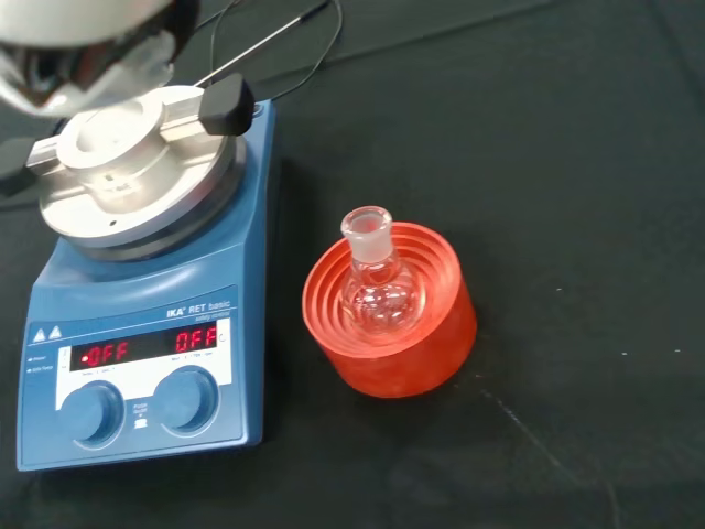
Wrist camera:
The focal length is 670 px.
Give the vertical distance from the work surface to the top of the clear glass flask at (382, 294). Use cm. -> 9.5 cm.
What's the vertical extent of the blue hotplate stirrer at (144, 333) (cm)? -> 11.7 cm.
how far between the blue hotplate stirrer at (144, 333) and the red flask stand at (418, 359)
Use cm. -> 17.1 cm.
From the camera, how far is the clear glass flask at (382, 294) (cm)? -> 37.7 cm.
